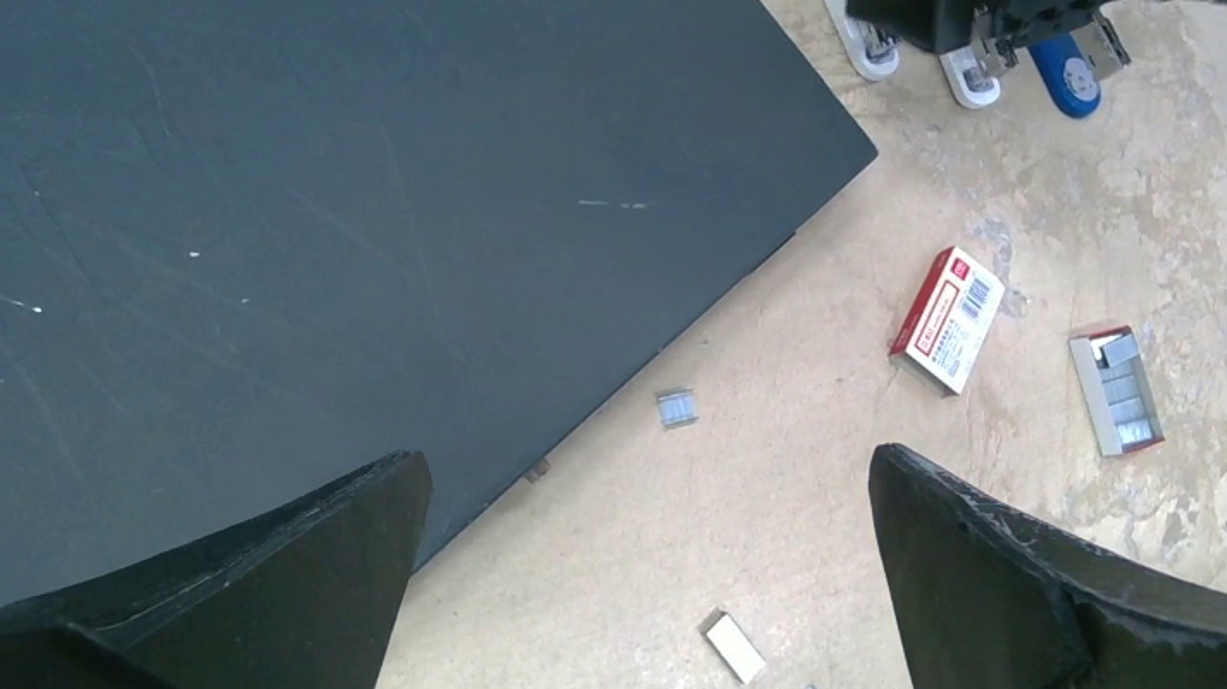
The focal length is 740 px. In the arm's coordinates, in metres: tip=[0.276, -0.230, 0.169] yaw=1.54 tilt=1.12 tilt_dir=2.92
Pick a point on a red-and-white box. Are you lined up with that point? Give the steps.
Red-and-white box: pixel (953, 310)
Spot straight below the gripper: (518, 493)
Error right in the image: about 0.206 m
Error up in the image: about 0.092 m
Image right, in the arm's axes = (cos(yaw), sin(yaw)) = (cos(1.54), sin(1.54)) = (0.031, 1.000)
Image up, in the arm's axes = (-sin(yaw), cos(yaw)) = (-1.000, 0.031)
Move = error right * image right + error up * image up = 0.206 * (0.031, 1.000) + 0.092 * (-1.000, 0.031) = (-0.086, 0.209) m
New position = tip + move = (0.276, -0.230) + (-0.086, 0.209) = (0.190, -0.021) m
Length of the move = sqrt((-0.086)^2 + 0.209^2) = 0.226 m
Lined up (within 0.02 m)? 0.226 >= 0.02, so no
